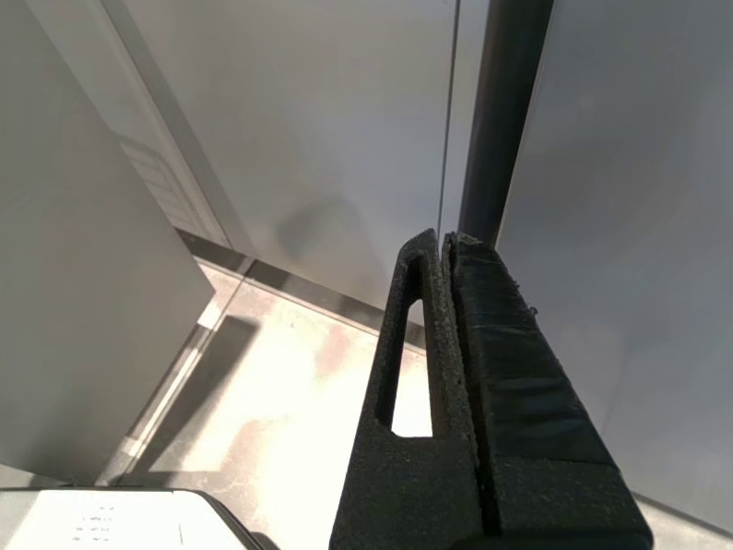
Operator: Give me the depth of point (95,86). Use mm. No need to be exact. Digits only.
Robot: 639
Operator: Estimate depth: point (177,105). Use mm. No need to be exact. Digits only.
Robot: 592
Operator: Depth estimate for point (660,225), please. Use mm. No need to be exact. Digits only.
Robot: 295
Operator: How far is point (95,86) from point (358,164)? Use mm. No need to be exact. Digits only.
Robot: 314
Operator: Let me know the depth of point (728,41). Use mm. No need to be exact. Digits only.
Robot: 201
Operator: Estimate the distance between the camera and point (358,164). Use mm. No need to be exact. Digits only.
Robot: 533
Operator: depth of point (210,500)
Use mm. No need to be exact. Digits only.
Robot: 635
